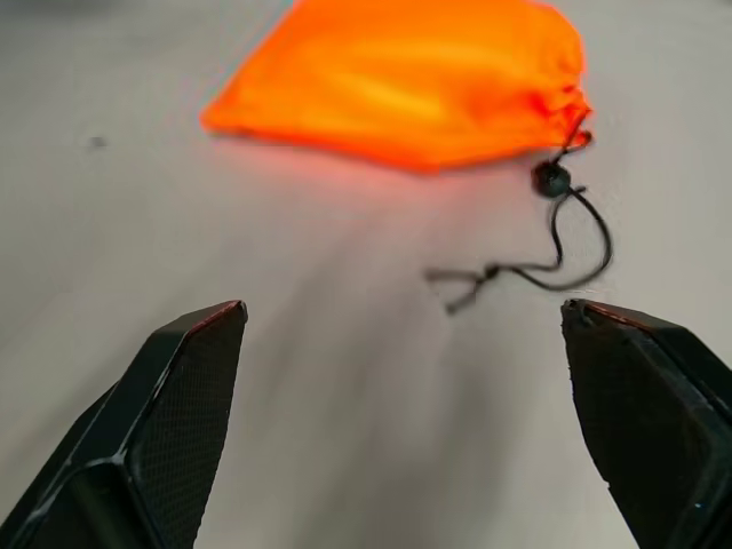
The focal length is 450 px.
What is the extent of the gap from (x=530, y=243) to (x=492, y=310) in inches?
1.77

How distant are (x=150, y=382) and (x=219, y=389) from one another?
0.021 metres

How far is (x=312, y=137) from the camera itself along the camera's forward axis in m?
0.228

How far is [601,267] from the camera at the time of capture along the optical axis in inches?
8.12

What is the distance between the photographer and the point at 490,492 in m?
0.138

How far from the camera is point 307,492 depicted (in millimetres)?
134

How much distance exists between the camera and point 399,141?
0.221 meters

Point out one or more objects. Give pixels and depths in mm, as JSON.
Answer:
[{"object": "pouch", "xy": [400, 76], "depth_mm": 212}]

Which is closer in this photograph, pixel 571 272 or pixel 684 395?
pixel 684 395

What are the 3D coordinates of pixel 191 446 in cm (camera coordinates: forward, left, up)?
(7.0, 2.7, -2.7)

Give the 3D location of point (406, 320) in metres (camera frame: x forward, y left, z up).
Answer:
(0.186, -0.019, -0.018)

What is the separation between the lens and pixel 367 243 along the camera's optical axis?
0.209m

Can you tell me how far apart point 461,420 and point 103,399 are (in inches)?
4.81

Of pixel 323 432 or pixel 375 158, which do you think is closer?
pixel 323 432

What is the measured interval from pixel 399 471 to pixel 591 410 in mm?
78

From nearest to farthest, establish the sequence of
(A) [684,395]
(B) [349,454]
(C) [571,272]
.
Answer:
(A) [684,395] → (B) [349,454] → (C) [571,272]

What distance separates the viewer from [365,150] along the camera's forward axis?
22.9cm

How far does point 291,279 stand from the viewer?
7.62 inches
